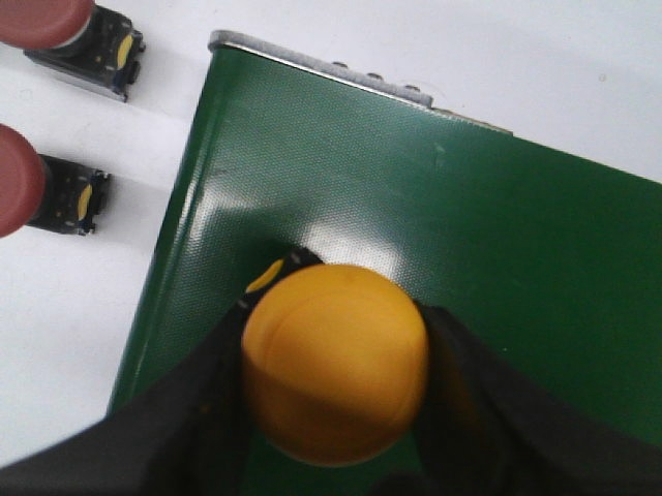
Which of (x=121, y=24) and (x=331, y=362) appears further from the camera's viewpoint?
(x=121, y=24)

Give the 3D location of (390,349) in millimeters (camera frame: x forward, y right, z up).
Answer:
(98, 11, -24)

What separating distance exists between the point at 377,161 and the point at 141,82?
0.128 meters

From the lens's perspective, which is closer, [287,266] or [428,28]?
[287,266]

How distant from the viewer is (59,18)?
0.165m

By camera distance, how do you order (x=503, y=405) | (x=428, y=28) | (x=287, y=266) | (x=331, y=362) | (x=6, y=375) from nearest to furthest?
(x=503, y=405)
(x=331, y=362)
(x=287, y=266)
(x=6, y=375)
(x=428, y=28)

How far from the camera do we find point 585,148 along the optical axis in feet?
0.880

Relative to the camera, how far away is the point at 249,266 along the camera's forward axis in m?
0.175

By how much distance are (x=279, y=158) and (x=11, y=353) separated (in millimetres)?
159

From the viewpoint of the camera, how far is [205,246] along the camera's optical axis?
0.569 ft

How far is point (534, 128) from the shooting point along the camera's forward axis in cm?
26.5

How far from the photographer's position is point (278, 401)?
9.6 cm

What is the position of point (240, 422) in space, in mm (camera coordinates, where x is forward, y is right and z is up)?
(94, -17, -36)

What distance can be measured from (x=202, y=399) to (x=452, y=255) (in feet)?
0.418

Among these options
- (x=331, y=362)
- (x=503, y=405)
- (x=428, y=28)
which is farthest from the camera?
(x=428, y=28)

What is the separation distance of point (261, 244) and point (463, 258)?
0.073 metres

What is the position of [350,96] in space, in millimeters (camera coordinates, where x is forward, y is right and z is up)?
(180, 6, 46)

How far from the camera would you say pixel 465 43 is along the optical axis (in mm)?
261

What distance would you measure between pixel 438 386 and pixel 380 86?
0.118m

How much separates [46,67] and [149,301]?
4.58 inches

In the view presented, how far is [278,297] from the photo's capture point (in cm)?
10.2

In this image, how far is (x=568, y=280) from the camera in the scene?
7.45 inches

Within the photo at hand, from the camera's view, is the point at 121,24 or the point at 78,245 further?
the point at 78,245
